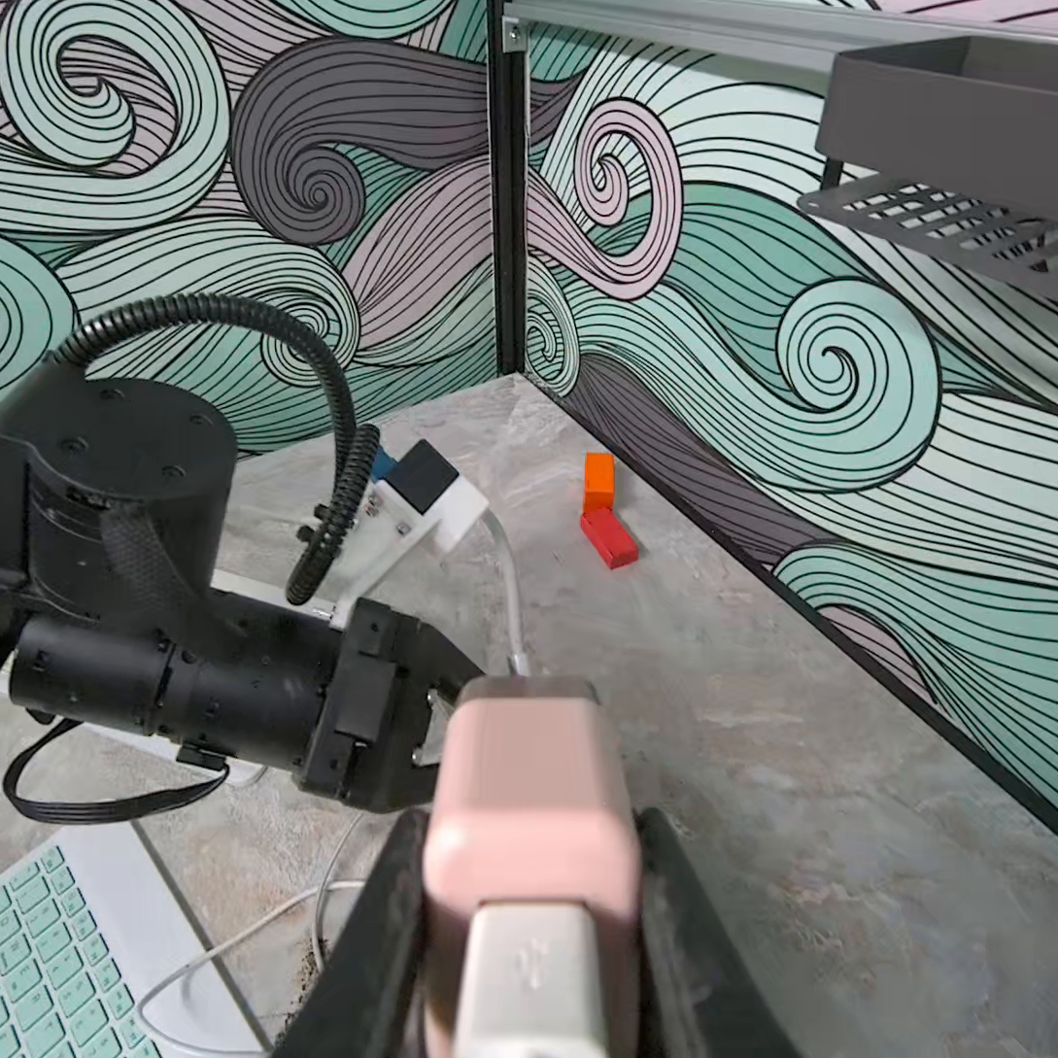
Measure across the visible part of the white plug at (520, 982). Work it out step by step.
Real size ≈ 1.5 cm
Edges: (460, 982), (599, 982)
Apparent size = 599 − 460 = 139 px
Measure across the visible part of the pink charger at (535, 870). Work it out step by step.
Real size ≈ 2.6 cm
Edges: (424, 870), (640, 870)
Apparent size = 640 − 424 = 216 px
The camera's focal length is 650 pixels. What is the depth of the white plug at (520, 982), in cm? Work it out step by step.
Distance from the camera = focal length × real size / apparent size = 650 × 1.5 / 139 = 7.0 cm
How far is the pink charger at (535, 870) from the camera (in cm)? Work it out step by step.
Distance from the camera = focal length × real size / apparent size = 650 × 2.6 / 216 = 7.8 cm
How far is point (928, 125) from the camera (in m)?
0.256
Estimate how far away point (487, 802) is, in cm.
8.3
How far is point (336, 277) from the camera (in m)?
0.748
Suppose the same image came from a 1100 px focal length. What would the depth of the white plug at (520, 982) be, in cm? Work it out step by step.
Distance from the camera = focal length × real size / apparent size = 1100 × 1.5 / 139 = 11.9 cm
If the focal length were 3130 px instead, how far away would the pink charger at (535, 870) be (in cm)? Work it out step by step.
Distance from the camera = focal length × real size / apparent size = 3130 × 2.6 / 216 = 37.7 cm
